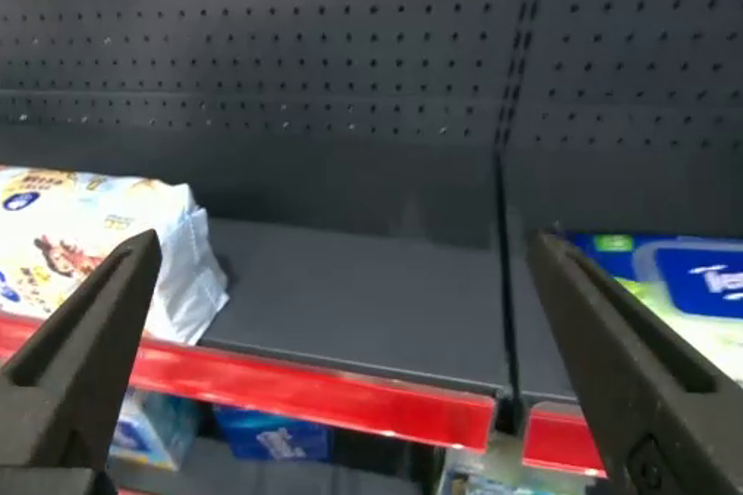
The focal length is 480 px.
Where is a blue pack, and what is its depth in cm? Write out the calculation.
Pixel: (265, 437)
Endpoints: (222, 430), (330, 448)
Size in the image = √((330 − 222)² + (448 − 430)²) = 109 px
Actual size ≈ 14.6 cm
Distance = focal length × actual size ÷ size in the image = 480 × 14.6 ÷ 109 = 64.3 cm
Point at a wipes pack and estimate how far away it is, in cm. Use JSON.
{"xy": [15, 229], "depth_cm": 30.2}
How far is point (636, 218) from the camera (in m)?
0.405
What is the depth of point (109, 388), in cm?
9.2
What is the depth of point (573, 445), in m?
0.295
